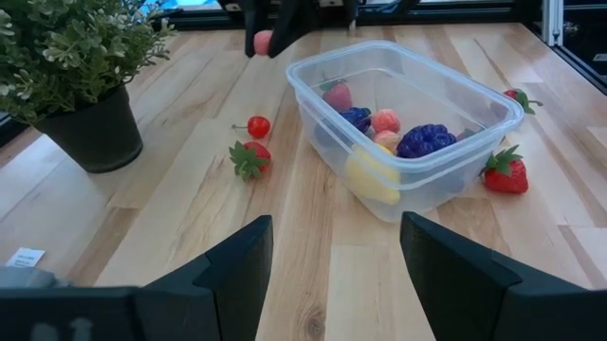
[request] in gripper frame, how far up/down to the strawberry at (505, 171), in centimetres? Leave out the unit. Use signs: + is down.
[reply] 3.0
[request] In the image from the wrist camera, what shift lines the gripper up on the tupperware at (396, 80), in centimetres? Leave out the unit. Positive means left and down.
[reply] -8.2, -3.8
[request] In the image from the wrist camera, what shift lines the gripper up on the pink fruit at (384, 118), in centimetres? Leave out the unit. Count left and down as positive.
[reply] -6.9, -0.1
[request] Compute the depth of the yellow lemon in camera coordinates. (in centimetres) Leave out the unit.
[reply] 24.0
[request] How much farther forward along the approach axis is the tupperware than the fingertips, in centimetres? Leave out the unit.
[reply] 23.3
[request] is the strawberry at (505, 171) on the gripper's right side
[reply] Yes.
